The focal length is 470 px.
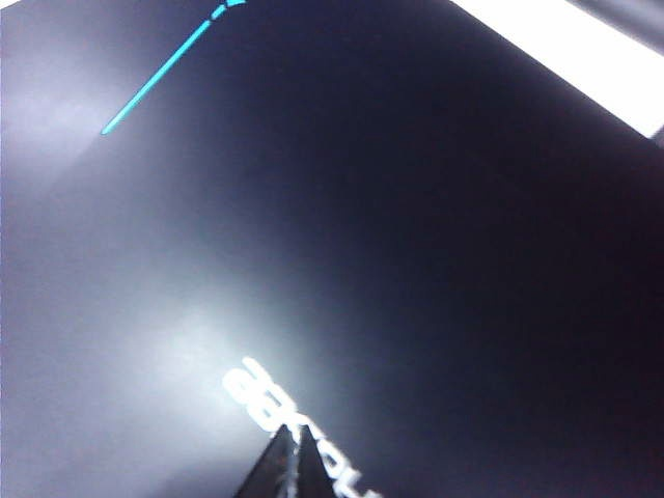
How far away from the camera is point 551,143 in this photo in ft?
0.626

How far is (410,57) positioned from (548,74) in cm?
5.8

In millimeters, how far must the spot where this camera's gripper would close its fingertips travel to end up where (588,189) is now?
151

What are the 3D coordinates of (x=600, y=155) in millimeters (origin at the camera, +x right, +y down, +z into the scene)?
(103, -36, 186)

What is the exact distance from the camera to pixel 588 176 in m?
0.186

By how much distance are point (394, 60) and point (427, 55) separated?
0.048ft

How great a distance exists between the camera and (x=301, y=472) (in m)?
0.080

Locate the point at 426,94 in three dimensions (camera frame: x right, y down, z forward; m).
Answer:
(0.038, -0.065, 0.203)

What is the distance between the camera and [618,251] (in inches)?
6.99

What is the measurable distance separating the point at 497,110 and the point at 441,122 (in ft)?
0.077

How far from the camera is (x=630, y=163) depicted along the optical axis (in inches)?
7.23

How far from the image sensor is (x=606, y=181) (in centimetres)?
18.4

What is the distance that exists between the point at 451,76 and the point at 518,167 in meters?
0.049

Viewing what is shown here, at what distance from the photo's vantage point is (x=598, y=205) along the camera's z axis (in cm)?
18.3

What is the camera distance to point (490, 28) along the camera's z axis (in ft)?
0.670

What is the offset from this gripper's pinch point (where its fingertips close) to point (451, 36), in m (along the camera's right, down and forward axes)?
(0.059, -0.129, 0.111)

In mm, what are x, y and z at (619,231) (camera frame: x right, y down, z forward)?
(107, -6, 179)

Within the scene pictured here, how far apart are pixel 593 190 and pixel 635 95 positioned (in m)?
0.044

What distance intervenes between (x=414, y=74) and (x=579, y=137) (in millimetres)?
72

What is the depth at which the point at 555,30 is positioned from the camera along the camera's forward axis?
20.1 centimetres
